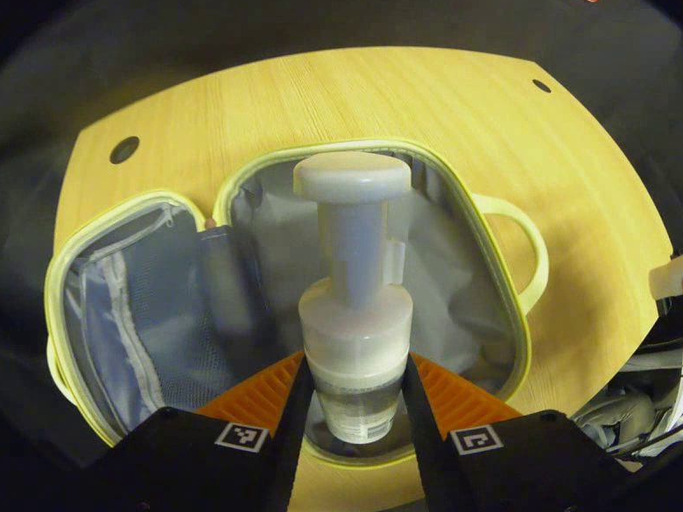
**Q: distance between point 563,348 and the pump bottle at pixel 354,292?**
353 millimeters or so.

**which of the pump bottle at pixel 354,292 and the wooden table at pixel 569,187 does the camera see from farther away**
The wooden table, I'd say.

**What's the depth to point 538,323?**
About 278 millimeters from the camera.

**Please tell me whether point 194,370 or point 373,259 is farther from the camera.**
It would be point 194,370.

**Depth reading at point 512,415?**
Approximately 75 millimeters.

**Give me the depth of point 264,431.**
Maybe 71 millimeters.

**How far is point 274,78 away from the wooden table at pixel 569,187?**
Just about 561 millimeters.

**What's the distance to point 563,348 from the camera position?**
Somewhere near 265 millimeters.

